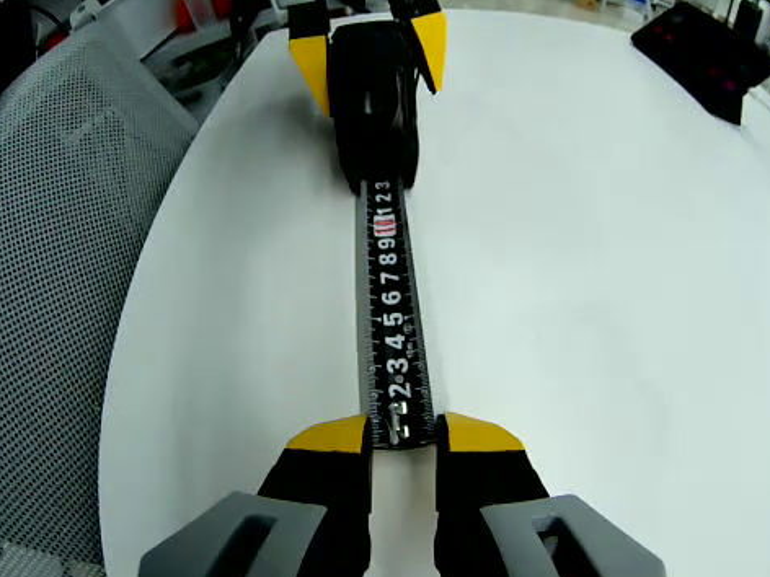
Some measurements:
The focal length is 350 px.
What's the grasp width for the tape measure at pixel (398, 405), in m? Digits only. 0.025
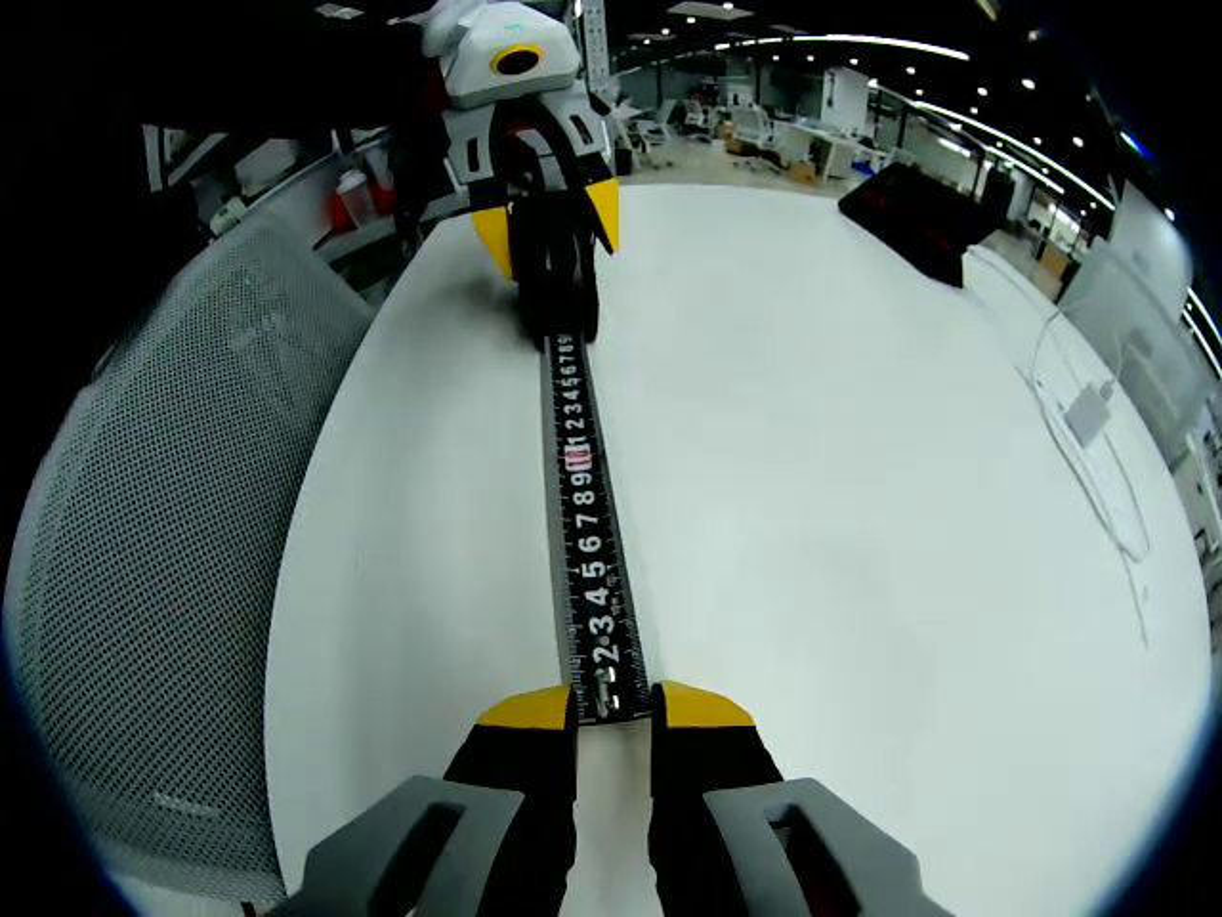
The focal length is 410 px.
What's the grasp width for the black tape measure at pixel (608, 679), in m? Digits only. 0.024
